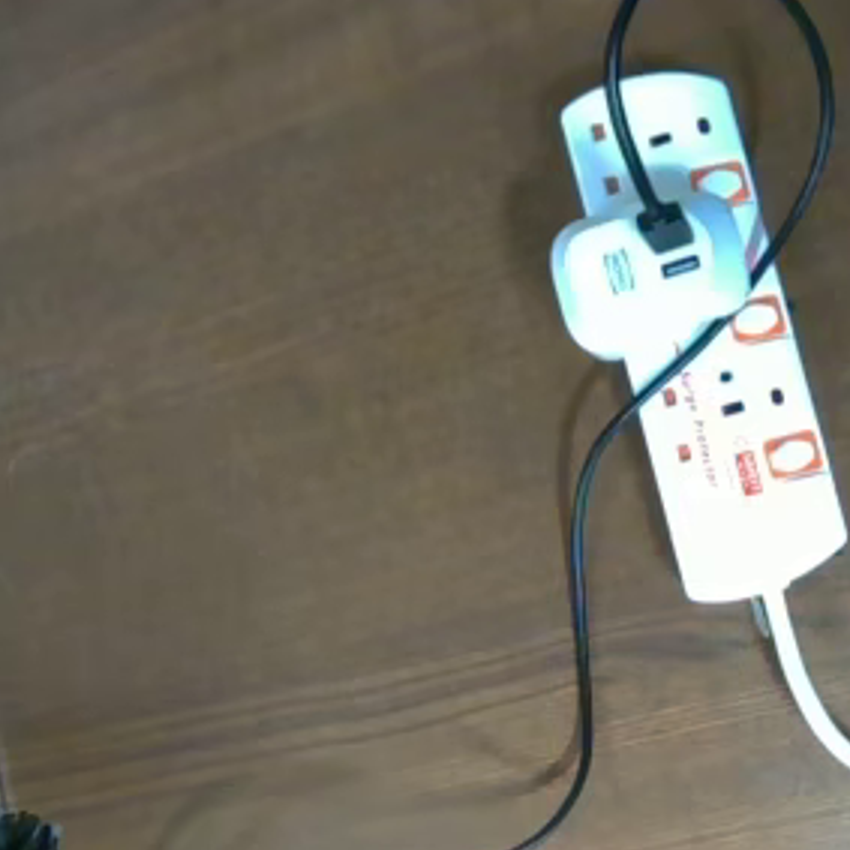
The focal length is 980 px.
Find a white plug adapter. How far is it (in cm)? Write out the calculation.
Location: (644, 295)
Edge pixels: (561, 292), (744, 247)
Size in pixels = sqrt((744 - 561)**2 + (292 - 247)**2) = 188 px
Real size ~ 6.8 cm
Depth = focal length * real size / size in pixels = 980 * 6.8 / 188 = 35.4 cm
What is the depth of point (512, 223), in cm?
42.0
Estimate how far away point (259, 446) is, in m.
0.441
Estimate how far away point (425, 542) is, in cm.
42.8
